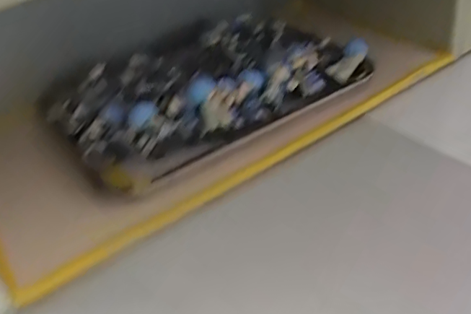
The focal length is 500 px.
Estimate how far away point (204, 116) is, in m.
0.556
